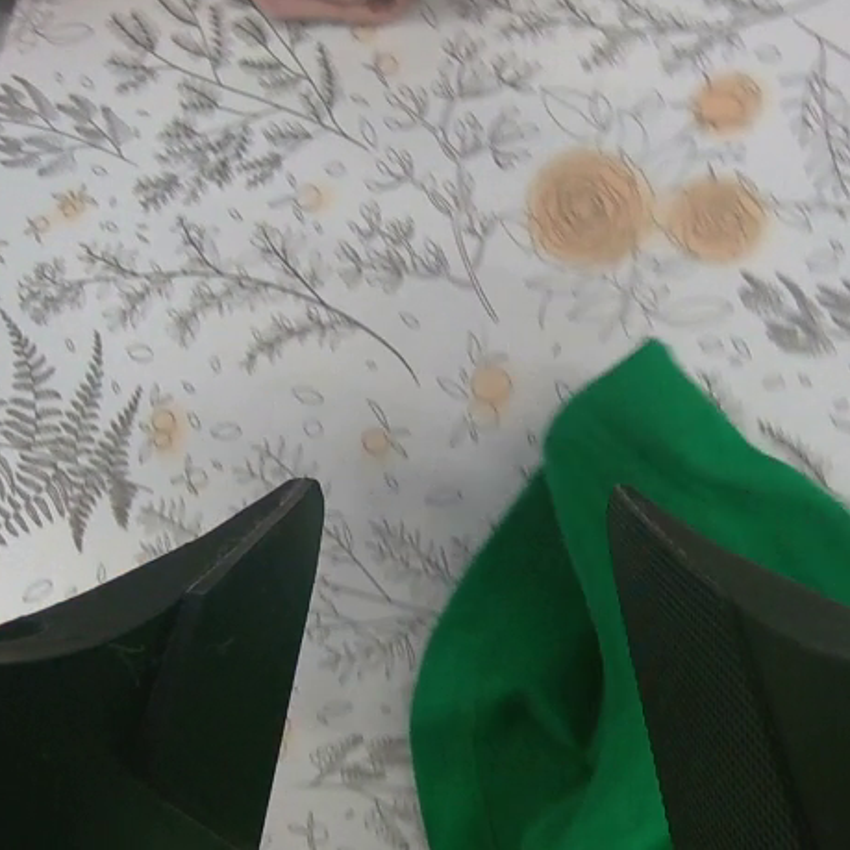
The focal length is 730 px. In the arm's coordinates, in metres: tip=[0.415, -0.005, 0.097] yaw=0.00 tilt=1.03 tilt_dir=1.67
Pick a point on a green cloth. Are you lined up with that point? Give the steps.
Green cloth: at (526, 721)
Where the gripper would land if lowered vertically: (502, 506)
Offset right in the picture ≈ 0.007 m
Offset up in the picture ≈ -0.065 m
Picture right, in the arm's axes = (cos(yaw), sin(yaw)) = (cos(0.00), sin(0.00)) = (1.000, 0.000)
Picture up, in the arm's axes = (-sin(yaw), cos(yaw)) = (0.000, 1.000)
Move = offset right × picture right + offset up × picture up = 0.007 × (1.000, 0.000) + (-0.065) × (0.000, 1.000) = (0.007, -0.065) m
New position = tip + move = (0.415, -0.005) + (0.007, -0.065) = (0.422, -0.070) m
Length of the move = √(0.007² + (-0.065)²) = 0.065 m
Lined up (within 0.02 m)? 0.065 ≥ 0.02, so no
